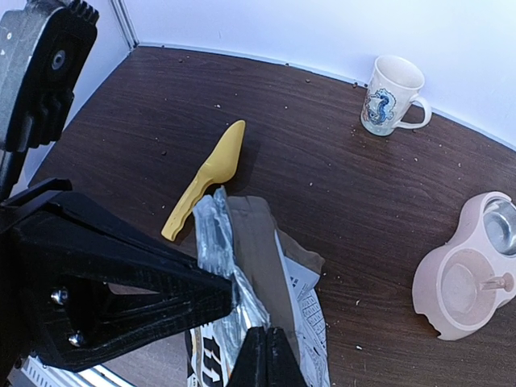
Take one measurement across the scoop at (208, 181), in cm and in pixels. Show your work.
Real size ≈ 21.1 cm
Edge pixels: (168, 239), (243, 133)
Size in pixels = sqrt((243 - 168)^2 + (239 - 133)^2) = 130 px
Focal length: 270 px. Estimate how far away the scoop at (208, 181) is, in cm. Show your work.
Depth = focal length * real size / size in pixels = 270 * 21.1 / 130 = 43.8 cm
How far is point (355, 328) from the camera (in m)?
0.35
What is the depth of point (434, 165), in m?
0.47
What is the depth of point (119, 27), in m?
0.64
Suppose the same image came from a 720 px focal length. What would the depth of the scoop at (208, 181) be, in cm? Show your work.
Depth = focal length * real size / size in pixels = 720 * 21.1 / 130 = 116.9 cm
